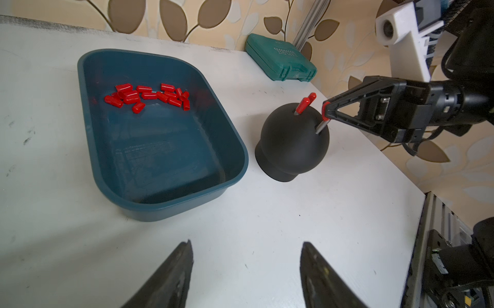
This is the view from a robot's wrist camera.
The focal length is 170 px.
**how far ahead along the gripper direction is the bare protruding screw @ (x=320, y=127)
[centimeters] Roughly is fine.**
Something like 20 centimeters.

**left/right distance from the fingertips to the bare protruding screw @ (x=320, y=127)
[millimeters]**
117 millimeters right, more or less.

